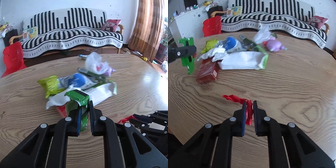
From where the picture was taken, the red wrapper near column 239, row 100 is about 13 centimetres away.
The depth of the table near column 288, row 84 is 17 centimetres.
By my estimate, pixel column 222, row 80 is 19 centimetres from the camera.
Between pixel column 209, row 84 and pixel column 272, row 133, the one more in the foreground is pixel column 272, row 133.
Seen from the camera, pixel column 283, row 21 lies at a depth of 62 centimetres.
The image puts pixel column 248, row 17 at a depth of 71 centimetres.
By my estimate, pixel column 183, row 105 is 15 centimetres from the camera.
